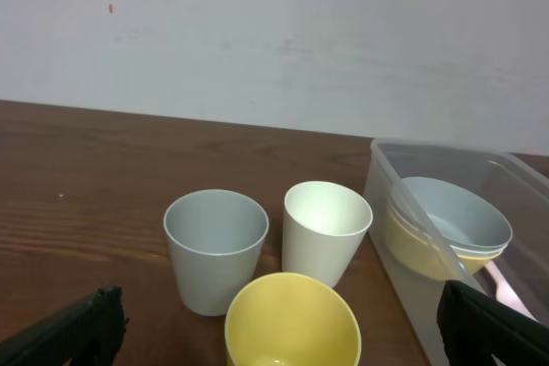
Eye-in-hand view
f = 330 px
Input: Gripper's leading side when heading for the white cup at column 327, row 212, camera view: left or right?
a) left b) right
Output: b
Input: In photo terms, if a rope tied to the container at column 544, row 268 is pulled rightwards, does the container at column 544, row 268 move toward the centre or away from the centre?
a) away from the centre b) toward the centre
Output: a
